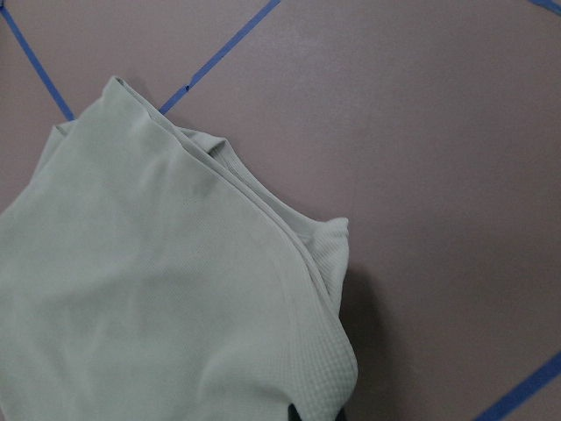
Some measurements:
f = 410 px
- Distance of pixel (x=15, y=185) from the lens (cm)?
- 47.5 centimeters
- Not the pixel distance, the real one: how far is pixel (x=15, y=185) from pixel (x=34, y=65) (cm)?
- 16.4 centimeters
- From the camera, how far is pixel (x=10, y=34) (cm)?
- 55.4 centimeters
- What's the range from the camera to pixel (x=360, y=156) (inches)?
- 13.6 inches
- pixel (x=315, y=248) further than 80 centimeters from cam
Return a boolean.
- False
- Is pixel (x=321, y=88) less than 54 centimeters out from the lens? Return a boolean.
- True
